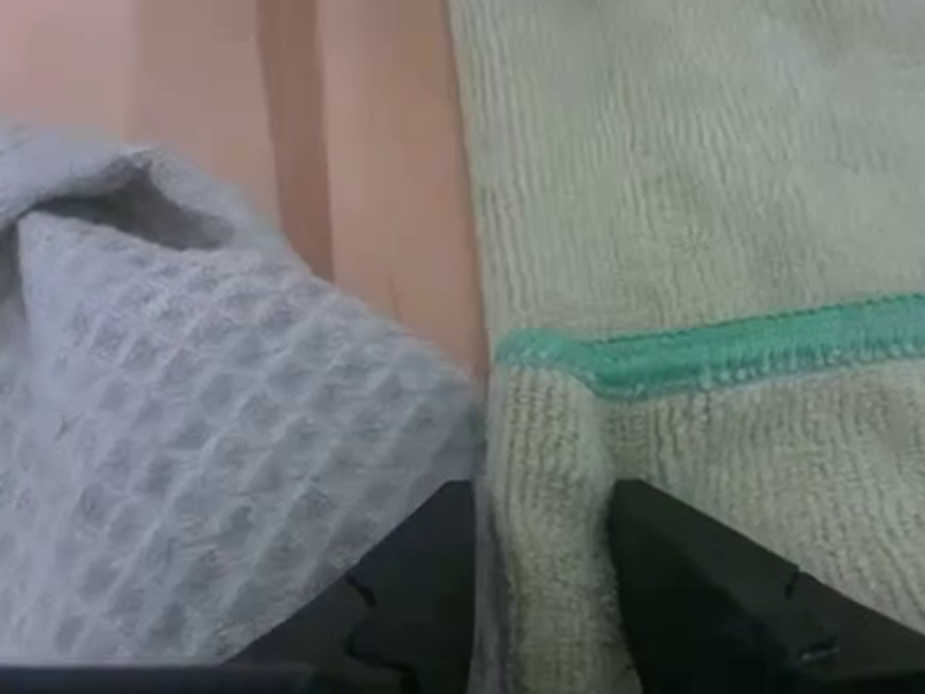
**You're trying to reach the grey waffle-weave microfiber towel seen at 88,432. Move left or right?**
left

